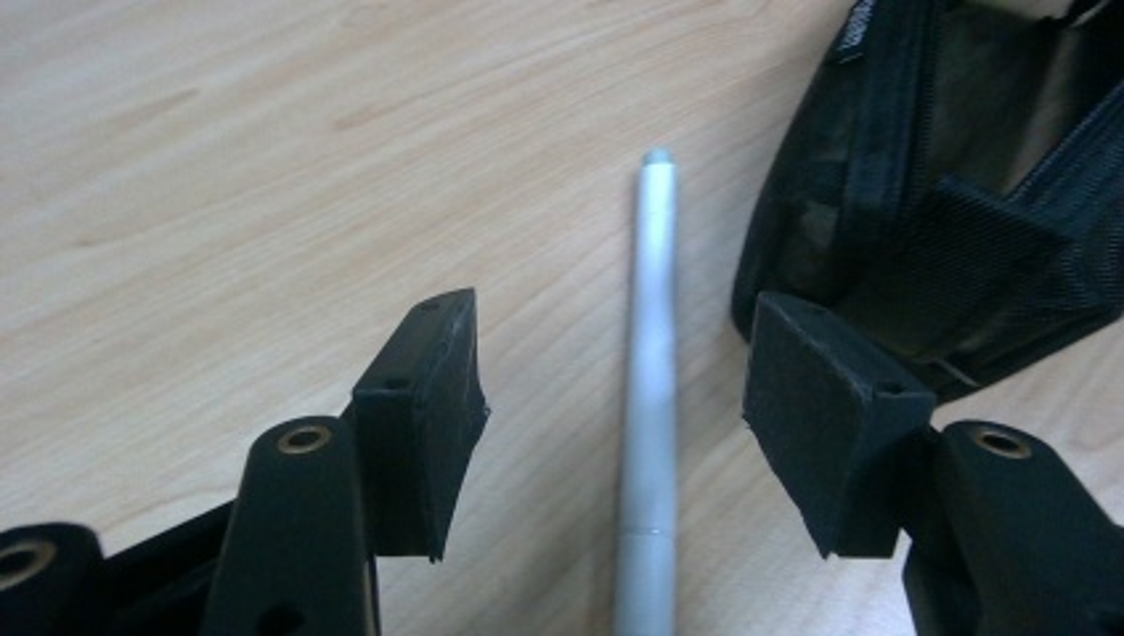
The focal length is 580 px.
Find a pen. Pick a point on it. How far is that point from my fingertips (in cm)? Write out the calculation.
Where the fingertips would meet: pixel (611, 356), depth ~ 11.4 cm
Pen: pixel (645, 549), depth ~ 12.9 cm
Forward = object depth - fingertip depth = 12.9 - 11.4 = 1.5 cm
Right of the fingertips ~ 0.9 cm
Down from the fingertips ~ 4.5 cm
Distance = sqrt(forward**2 + right**2 + down**2) = sqrt(1.5**2 + 0.9**2 + 4.5**2) = 4.8 cm
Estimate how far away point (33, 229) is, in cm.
19.0
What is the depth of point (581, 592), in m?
0.13
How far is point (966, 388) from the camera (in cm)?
12.5
